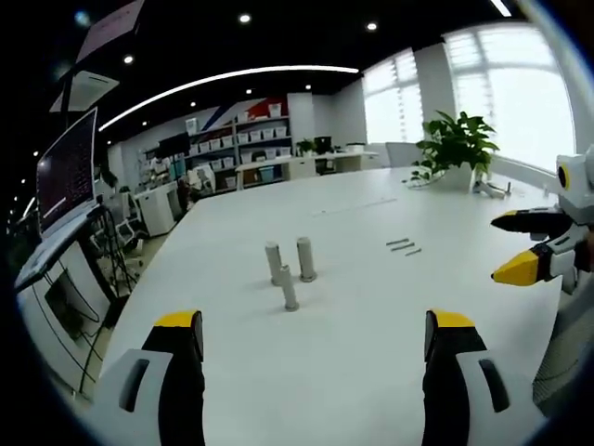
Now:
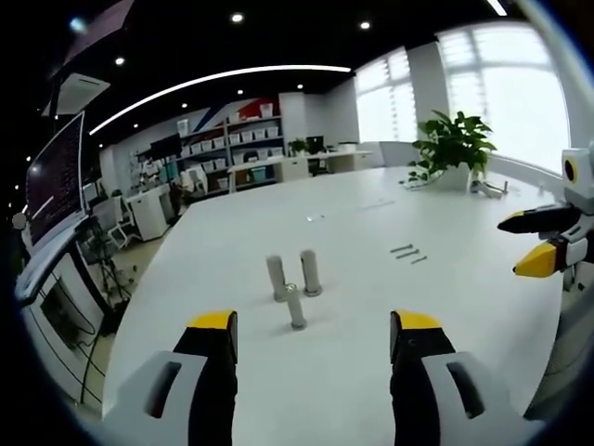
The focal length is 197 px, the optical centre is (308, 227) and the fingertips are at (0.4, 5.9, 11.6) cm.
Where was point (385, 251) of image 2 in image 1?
[382, 244]
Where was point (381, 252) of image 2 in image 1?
[378, 245]
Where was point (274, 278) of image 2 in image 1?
[272, 265]
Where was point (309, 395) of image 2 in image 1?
[296, 371]
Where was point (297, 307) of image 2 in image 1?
[290, 287]
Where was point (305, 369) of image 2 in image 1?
[295, 347]
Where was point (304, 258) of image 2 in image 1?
[300, 245]
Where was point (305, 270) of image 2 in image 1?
[301, 258]
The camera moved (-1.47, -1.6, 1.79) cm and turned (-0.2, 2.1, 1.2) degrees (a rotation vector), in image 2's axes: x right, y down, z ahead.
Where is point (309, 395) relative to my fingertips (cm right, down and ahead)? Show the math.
Same point in image 1: (296, 371)
Lens distortion: too large to triangulate
Depth by eye ≈ 13.3 cm
Right of the camera ≈ 0.1 cm
Down from the camera ≈ 15.5 cm
Offset = (right, down, depth) − fingertips = (0.1, 15.5, 13.3) − (0.4, 5.9, 11.6) = (-0.3, 9.6, 1.7) cm
Between the fingers? no
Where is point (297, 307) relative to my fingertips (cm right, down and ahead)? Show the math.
Same point in image 1: (290, 287)
Lens distortion: too large to triangulate
Depth by eye ≈ 20.2 cm
Right of the camera ≈ -1.2 cm
Down from the camera ≈ 8.6 cm
Offset = (right, down, depth) − fingertips = (-1.2, 8.6, 20.2) − (0.4, 5.9, 11.6) = (-1.6, 2.7, 8.6) cm
Between the fingers? no
